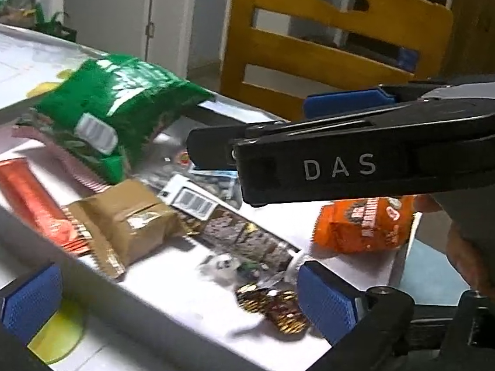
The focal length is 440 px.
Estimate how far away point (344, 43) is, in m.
3.688
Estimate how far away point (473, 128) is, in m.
0.103
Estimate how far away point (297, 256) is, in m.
0.243
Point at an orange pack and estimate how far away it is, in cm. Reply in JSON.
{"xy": [361, 225], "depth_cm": 26.1}
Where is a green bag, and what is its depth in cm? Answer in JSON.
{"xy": [114, 104], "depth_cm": 29.7}
